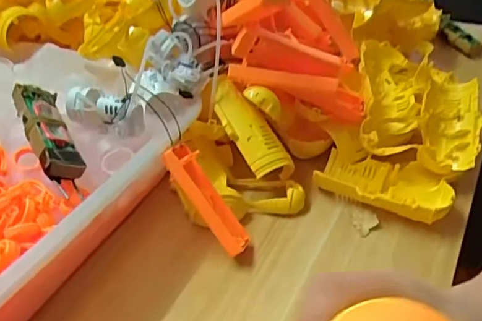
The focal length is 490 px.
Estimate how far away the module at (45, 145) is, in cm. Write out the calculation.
Endpoints: (33, 85), (79, 193)
True size ≈ 9.9 cm
Size in pixels = √((79 − 33)² + (193 − 85)²) = 117 px
Depth = focal length × true size / size in pixels = 490 × 9.9 / 117 = 41.5 cm
